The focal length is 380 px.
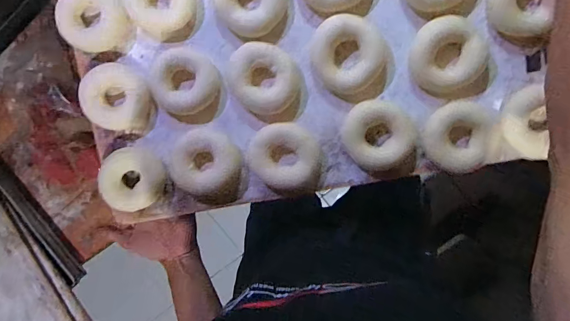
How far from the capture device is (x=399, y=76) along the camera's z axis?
0.47 m

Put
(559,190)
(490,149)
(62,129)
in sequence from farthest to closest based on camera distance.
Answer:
1. (62,129)
2. (490,149)
3. (559,190)

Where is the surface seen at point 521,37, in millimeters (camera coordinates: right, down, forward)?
(275, -143, 446)

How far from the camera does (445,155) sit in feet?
1.54

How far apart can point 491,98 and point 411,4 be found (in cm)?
14.6

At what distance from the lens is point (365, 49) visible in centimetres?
45.6

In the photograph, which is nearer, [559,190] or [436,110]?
[559,190]

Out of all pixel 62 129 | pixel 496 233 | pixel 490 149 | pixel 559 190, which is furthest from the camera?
pixel 62 129

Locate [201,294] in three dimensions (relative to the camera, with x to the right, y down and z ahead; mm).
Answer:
(-115, 184, 528)

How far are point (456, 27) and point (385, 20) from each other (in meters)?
0.08

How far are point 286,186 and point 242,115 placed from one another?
0.11 meters

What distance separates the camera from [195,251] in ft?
1.77

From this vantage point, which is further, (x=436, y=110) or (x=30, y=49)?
(x=30, y=49)

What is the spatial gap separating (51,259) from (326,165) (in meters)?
0.70

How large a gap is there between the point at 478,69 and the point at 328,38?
18.0cm

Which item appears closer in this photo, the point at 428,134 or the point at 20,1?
the point at 428,134

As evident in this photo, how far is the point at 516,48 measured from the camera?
17.79 inches

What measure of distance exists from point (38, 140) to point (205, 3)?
50.1 centimetres

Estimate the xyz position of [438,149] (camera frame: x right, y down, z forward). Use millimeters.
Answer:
(187, -14, 468)

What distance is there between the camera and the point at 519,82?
1.485 ft

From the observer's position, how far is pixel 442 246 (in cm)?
69.3

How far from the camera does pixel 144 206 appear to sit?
1.663 feet

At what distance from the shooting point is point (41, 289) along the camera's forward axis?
833 mm
